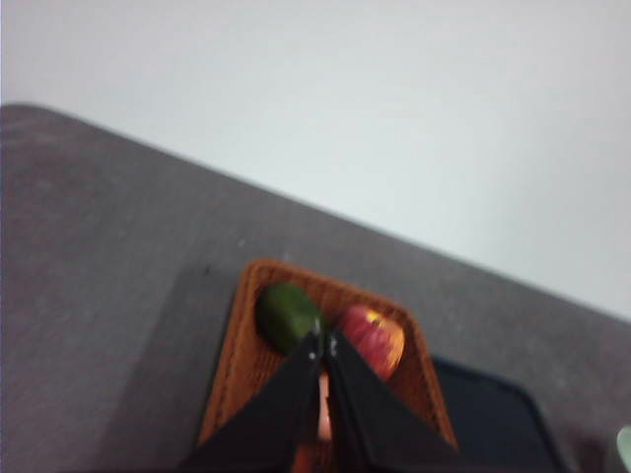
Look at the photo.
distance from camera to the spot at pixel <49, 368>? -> Roughly 34.5 centimetres.
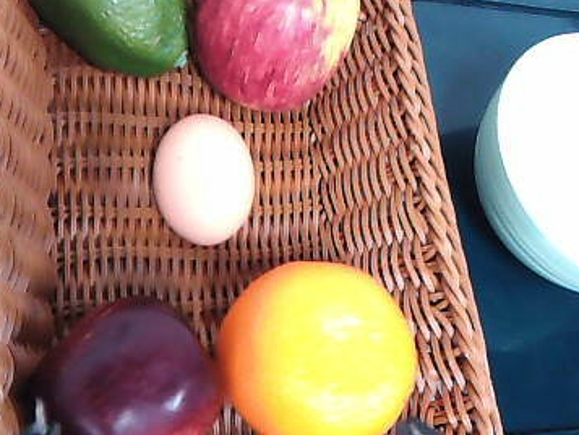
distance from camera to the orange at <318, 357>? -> Roughly 26.6 centimetres.
